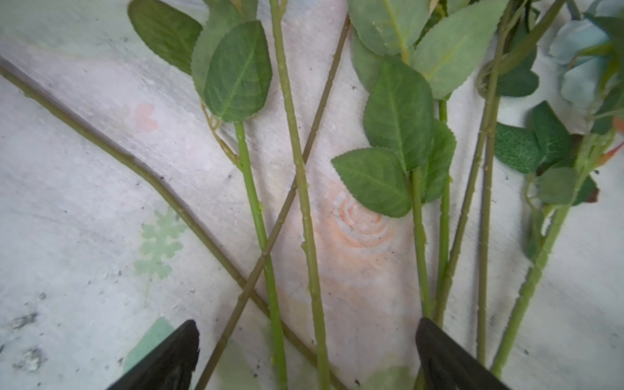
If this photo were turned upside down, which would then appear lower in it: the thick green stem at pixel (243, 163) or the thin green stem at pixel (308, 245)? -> the thick green stem
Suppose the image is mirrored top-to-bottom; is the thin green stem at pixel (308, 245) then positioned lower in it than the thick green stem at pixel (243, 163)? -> no
